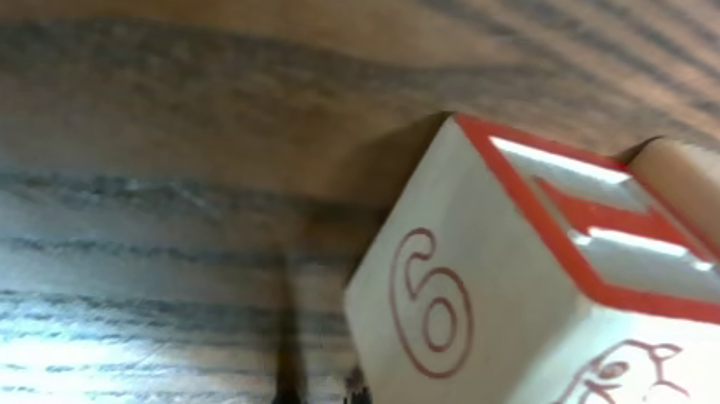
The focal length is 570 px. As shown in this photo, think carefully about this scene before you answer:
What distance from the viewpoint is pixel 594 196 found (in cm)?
6.2

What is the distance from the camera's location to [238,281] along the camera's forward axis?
7.3 cm

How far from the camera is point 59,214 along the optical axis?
6.0 centimetres

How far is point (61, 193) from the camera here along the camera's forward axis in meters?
0.059

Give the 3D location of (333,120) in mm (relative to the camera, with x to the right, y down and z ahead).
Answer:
(-3, -9, 62)

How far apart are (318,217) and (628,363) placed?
0.121 ft

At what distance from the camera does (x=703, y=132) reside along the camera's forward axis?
7.7cm

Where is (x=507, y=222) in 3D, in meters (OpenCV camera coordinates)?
(0.014, 0.002, 0.054)

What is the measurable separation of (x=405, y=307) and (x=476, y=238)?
1.4cm

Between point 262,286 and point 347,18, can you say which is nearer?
point 347,18

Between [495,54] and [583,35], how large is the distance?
0.033 ft

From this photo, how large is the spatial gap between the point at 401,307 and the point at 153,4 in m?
0.042

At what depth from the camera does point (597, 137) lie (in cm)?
7.3

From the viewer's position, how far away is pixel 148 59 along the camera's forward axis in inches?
2.07

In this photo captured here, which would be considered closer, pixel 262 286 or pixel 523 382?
pixel 523 382

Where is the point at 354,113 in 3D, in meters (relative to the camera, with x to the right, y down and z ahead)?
(-0.001, -0.010, 0.062)

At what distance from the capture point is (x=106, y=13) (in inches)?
1.93

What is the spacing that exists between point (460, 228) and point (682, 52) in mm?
35

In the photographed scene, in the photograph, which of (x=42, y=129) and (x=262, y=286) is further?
(x=262, y=286)

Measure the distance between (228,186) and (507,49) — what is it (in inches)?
1.34

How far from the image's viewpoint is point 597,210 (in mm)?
60
